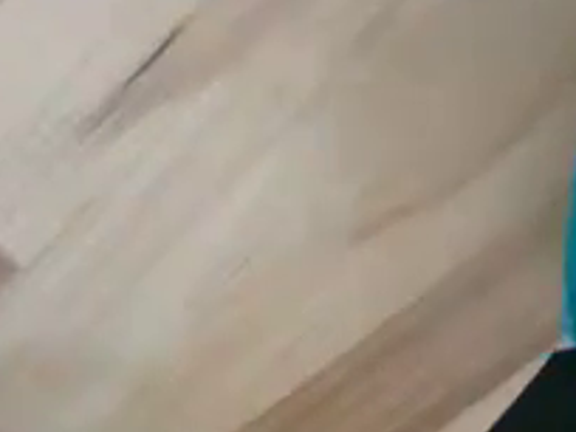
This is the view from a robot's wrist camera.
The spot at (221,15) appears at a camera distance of 5.3 inches.
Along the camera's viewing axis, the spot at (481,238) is 5.2 inches out.
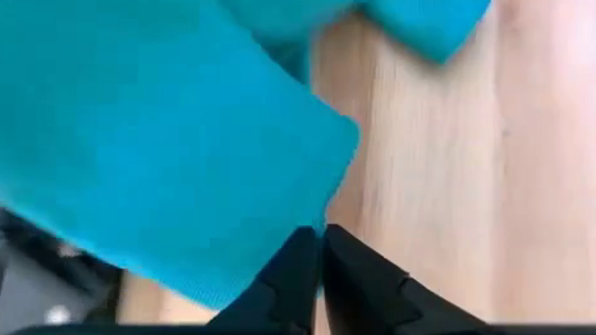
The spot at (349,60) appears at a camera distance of 9.1 inches.
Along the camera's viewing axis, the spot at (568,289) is 7.2 inches out.
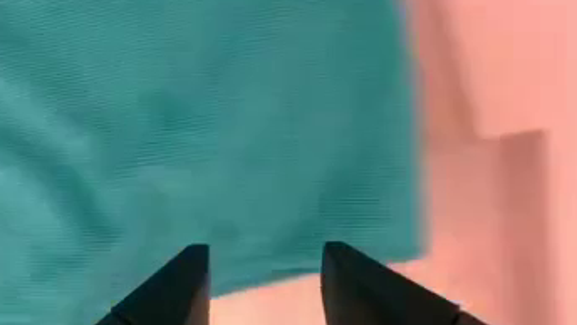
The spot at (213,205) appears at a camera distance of 7.9 inches.
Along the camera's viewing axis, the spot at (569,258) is 8.5 inches out.
